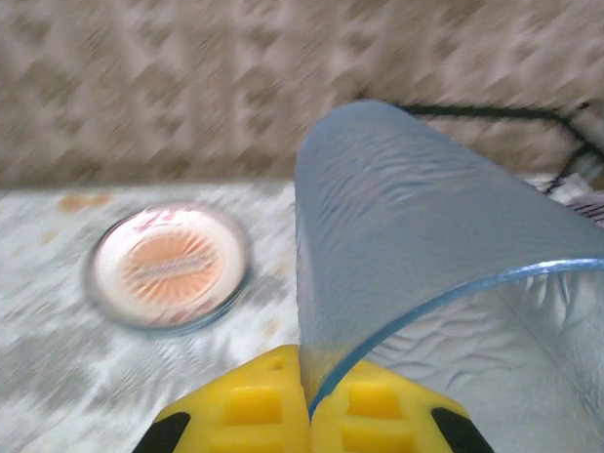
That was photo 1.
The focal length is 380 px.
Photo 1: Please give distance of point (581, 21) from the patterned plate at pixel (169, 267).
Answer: The distance of point (581, 21) from the patterned plate at pixel (169, 267) is about 28.7 inches.
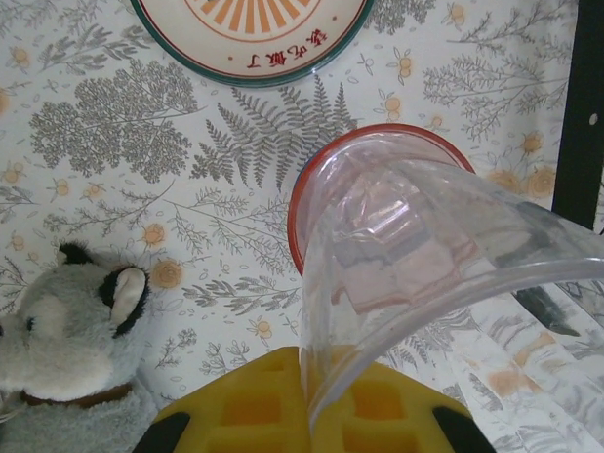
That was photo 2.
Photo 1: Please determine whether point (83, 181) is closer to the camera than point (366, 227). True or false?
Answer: False.
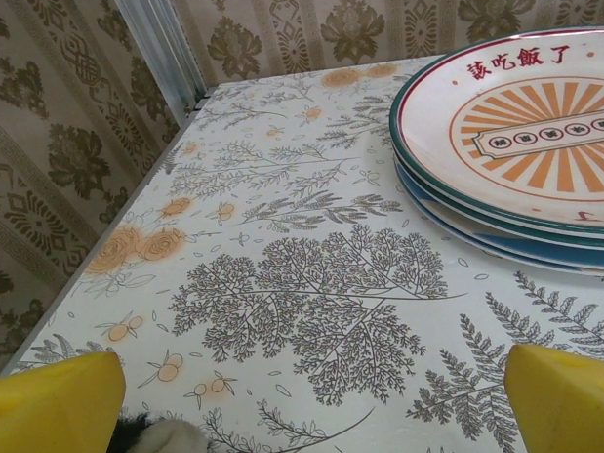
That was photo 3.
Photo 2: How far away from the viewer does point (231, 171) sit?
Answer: The distance from the camera to point (231, 171) is 13.7 inches.
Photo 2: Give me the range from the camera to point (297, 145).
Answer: By my estimate, point (297, 145) is 13.5 inches from the camera.
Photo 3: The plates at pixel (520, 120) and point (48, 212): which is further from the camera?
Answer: Of the plates at pixel (520, 120) and point (48, 212), the more distant from the viewpoint is point (48, 212).
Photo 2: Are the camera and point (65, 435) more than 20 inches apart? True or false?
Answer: False.
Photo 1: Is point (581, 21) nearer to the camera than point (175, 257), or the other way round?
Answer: Of the two, point (175, 257) and point (581, 21), the one nearest the camera is point (175, 257).
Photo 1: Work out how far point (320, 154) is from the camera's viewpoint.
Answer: Point (320, 154) has a depth from the camera of 6.3 inches.
